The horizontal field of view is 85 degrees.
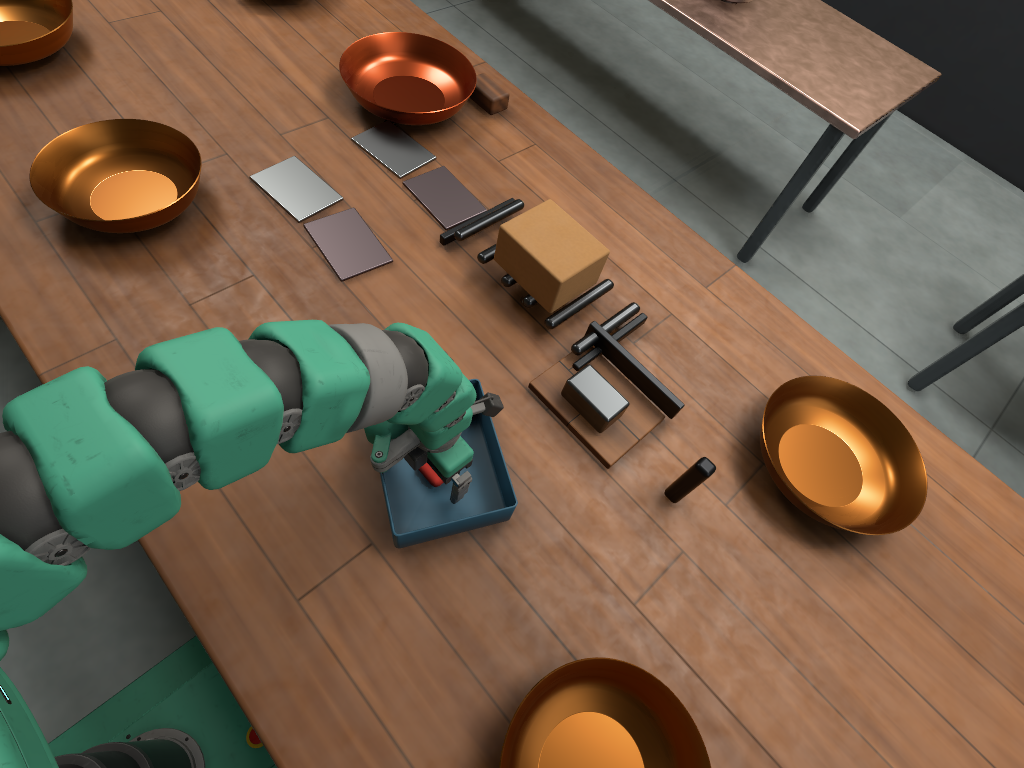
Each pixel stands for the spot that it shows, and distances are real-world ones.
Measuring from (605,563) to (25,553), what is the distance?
2.332 feet

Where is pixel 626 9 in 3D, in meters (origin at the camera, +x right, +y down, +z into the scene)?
(0.717, -2.344, 3.517)

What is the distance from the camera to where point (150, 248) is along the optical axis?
1.018 metres

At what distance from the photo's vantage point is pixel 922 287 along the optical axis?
2.620m

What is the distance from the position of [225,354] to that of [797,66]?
91.73 inches

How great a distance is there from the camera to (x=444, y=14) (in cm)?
315.8

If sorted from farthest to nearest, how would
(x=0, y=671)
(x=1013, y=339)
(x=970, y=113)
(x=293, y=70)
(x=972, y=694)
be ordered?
1. (x=970, y=113)
2. (x=1013, y=339)
3. (x=293, y=70)
4. (x=972, y=694)
5. (x=0, y=671)

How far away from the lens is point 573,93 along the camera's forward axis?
2968 millimetres

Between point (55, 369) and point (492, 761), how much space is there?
34.08 inches

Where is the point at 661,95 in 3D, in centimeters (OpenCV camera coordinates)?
(82.2, -158.7, 309.0)

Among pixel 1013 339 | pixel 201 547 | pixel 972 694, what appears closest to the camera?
pixel 201 547

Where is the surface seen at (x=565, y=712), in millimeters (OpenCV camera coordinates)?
(70, 433, 740)

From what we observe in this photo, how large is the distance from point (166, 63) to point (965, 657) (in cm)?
192.9

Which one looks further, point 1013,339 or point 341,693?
point 1013,339

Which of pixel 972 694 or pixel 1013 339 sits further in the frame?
pixel 1013 339

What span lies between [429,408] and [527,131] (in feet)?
3.372

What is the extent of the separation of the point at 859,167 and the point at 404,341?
340.2 centimetres

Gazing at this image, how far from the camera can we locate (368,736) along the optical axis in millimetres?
701

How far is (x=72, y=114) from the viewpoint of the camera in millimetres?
1154

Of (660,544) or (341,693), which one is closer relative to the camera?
(341,693)

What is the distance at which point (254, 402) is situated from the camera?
0.364m

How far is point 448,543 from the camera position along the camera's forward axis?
836mm

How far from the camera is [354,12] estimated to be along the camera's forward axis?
4.925 feet
